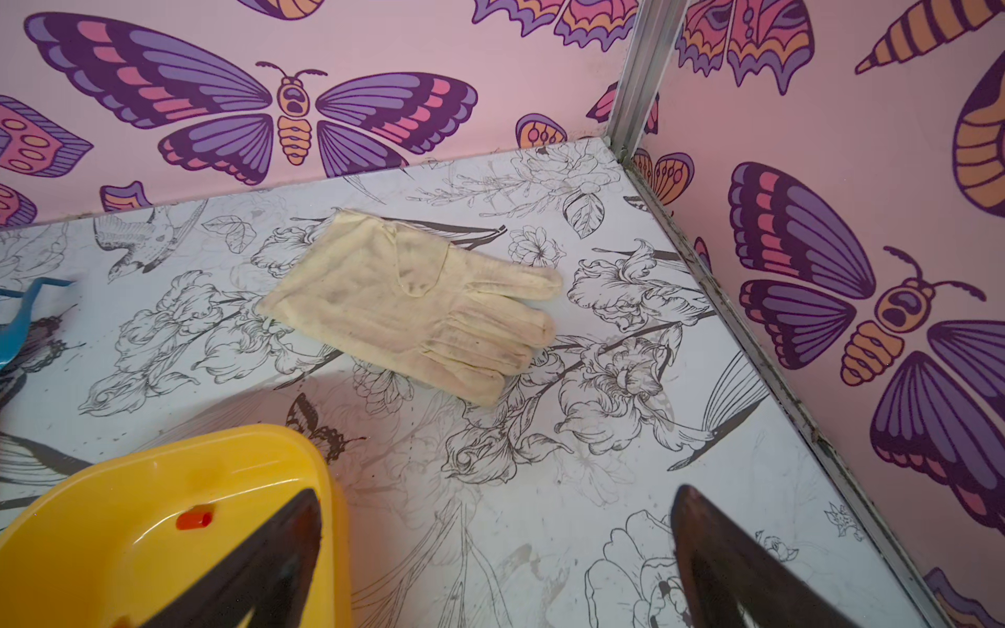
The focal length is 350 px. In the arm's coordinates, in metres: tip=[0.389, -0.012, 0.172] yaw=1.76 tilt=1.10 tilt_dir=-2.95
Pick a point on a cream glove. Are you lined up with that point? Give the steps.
Cream glove: pixel (413, 304)
Going straight down, the gripper lands at: (498, 554)
Offset right in the picture ≈ -0.075 m
Offset up in the picture ≈ 0.175 m
Picture right, in the arm's axes = (cos(yaw), sin(yaw)) = (cos(1.76), sin(1.76)) = (-0.188, 0.982)
Picture up, in the arm's axes = (-sin(yaw), cos(yaw)) = (-0.982, -0.188)
Move = offset right × picture right + offset up × picture up = -0.075 × (-0.188, 0.982) + 0.175 × (-0.982, -0.188) = (-0.158, -0.107) m
Target = tip + move = (0.389, -0.012) + (-0.158, -0.107) = (0.231, -0.119) m
Distance to move = √((-0.158)² + (-0.107)²) = 0.191 m
Lined up (within 0.02 m)? 0.191 ≥ 0.02, so no
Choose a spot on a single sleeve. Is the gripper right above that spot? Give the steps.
Single sleeve: pixel (193, 518)
Going straight down, the gripper lands at: (498, 554)
Offset right in the picture ≈ -0.193 m
Offset up in the picture ≈ 0.015 m
Picture right, in the arm's axes = (cos(yaw), sin(yaw)) = (cos(1.76), sin(1.76)) = (-0.188, 0.982)
Picture up, in the arm's axes = (-sin(yaw), cos(yaw)) = (-0.982, -0.188)
Move = offset right × picture right + offset up × picture up = -0.193 × (-0.188, 0.982) + 0.015 × (-0.982, -0.188) = (0.022, -0.192) m
Target = tip + move = (0.389, -0.012) + (0.022, -0.192) = (0.411, -0.204) m
Distance to move = √(0.022² + (-0.192)²) = 0.193 m
Lined up (within 0.02 m)? 0.193 ≥ 0.02, so no
